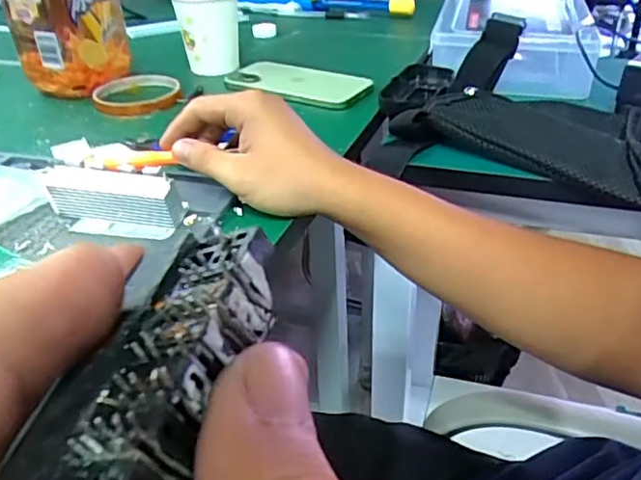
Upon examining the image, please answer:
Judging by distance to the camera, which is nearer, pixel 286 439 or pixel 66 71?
pixel 286 439

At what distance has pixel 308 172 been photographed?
0.384 metres

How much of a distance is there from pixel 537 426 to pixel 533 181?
0.194m

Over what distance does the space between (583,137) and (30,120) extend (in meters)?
0.502

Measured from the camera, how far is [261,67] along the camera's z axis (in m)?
0.647

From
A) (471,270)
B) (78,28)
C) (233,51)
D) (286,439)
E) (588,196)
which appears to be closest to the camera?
(286,439)

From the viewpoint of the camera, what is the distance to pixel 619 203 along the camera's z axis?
44.6 cm

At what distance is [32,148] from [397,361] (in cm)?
41.5

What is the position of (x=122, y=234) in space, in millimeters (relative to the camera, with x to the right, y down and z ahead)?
(-130, -3, 406)

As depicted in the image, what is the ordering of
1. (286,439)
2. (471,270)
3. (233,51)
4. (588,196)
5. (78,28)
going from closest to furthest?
(286,439), (471,270), (588,196), (78,28), (233,51)

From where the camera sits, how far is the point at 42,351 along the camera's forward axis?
80 mm

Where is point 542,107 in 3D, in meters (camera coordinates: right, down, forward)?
(0.205, -0.123, 0.546)

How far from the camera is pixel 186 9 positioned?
0.635 meters

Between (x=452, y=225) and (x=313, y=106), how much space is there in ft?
0.805

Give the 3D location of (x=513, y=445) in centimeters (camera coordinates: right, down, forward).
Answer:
(16.9, 18.1, 51.9)

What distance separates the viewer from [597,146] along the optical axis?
1.581ft

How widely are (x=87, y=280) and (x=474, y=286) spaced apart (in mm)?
330

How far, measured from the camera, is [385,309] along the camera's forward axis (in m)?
0.621

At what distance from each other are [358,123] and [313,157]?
0.240 m

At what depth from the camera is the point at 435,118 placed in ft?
1.628

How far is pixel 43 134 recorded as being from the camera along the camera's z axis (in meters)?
0.555

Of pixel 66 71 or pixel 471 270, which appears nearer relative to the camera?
pixel 471 270

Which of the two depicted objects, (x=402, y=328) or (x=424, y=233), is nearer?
(x=424, y=233)
